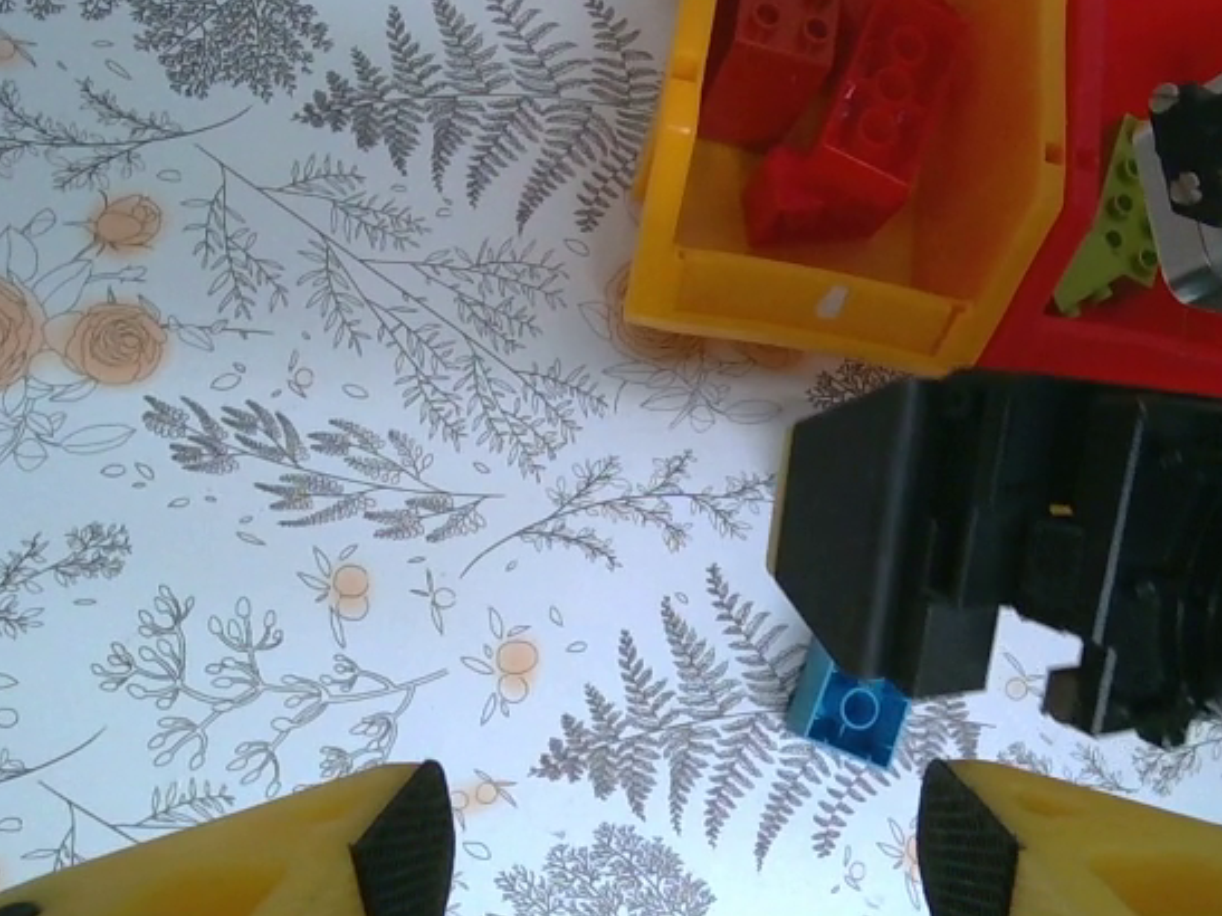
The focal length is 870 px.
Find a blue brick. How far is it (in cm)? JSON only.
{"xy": [852, 716], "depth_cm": 28.6}
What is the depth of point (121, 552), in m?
0.264
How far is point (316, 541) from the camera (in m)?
0.276
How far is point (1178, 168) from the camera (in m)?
0.164
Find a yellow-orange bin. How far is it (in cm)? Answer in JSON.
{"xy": [912, 298], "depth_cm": 27.8}
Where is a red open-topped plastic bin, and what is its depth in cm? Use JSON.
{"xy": [1194, 12], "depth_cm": 33.9}
